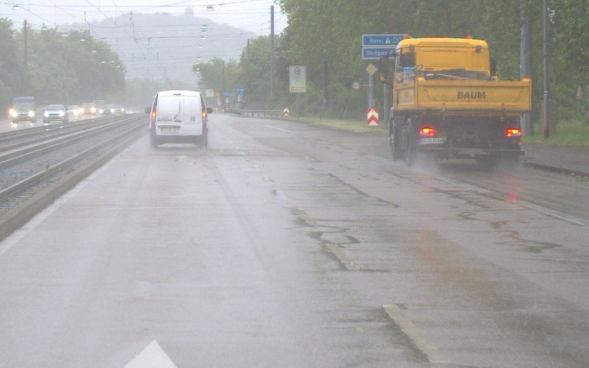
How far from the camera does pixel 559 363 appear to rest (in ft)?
36.2

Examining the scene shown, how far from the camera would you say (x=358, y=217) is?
78.0ft

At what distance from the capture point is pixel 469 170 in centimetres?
4047

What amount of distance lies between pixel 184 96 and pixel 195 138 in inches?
50.8

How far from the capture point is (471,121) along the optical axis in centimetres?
4128

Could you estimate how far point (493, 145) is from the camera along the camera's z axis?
41.0 meters

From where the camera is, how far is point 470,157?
4088 cm

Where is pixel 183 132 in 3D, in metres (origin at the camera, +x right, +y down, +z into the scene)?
(-3.29, -1.52, 55.94)

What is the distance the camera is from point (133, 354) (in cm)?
1123

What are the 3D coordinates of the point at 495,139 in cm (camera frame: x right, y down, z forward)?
(441, -97, 4190)

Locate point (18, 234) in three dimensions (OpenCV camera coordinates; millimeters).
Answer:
(-2904, 534, 19914)

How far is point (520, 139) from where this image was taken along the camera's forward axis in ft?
135

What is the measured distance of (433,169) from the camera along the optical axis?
40581mm

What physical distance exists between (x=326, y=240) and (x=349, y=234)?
1414 millimetres
